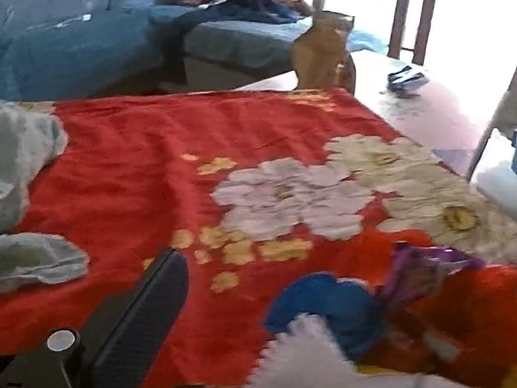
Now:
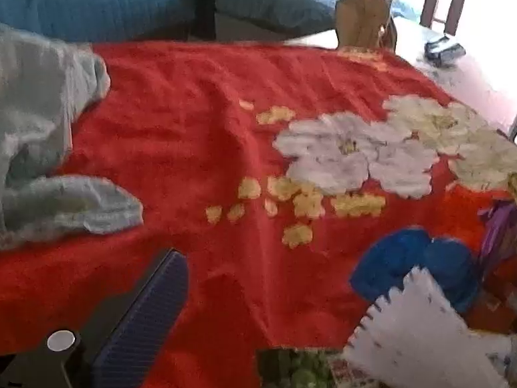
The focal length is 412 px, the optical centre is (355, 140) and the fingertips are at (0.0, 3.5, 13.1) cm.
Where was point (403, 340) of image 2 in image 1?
[297, 382]
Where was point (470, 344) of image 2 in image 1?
[360, 386]
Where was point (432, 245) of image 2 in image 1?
[336, 289]
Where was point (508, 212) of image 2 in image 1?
[408, 255]
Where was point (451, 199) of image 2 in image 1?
[364, 242]
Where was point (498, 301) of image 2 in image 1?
[410, 339]
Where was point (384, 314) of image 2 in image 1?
[278, 357]
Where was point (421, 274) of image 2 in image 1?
[308, 321]
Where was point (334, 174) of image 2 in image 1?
[265, 220]
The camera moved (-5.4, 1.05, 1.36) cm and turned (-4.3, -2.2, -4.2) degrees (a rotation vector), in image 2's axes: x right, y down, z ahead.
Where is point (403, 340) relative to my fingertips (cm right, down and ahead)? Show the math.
Same point in image 1: (297, 382)
Lens distortion: too large to triangulate
Depth by eye ≈ 17.4 cm
Right of the camera ≈ 2.2 cm
Down from the camera ≈ 9.3 cm
Offset = (right, down, depth) − fingertips = (2.2, 9.3, 17.4) − (0.0, 3.5, 13.1) = (2.2, 5.8, 4.3) cm
Between the fingers? no
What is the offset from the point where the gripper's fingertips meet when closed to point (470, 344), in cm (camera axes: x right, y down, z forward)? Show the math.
Same point in image 1: (360, 386)
Lens distortion: too large to triangulate
Depth by eye ≈ 17.1 cm
Right of the camera ≈ 5.4 cm
Down from the camera ≈ 9.6 cm
Offset = (right, down, depth) − fingertips = (5.4, 9.6, 17.1) − (0.0, 3.5, 13.1) = (5.4, 6.1, 4.0) cm
Between the fingers? no
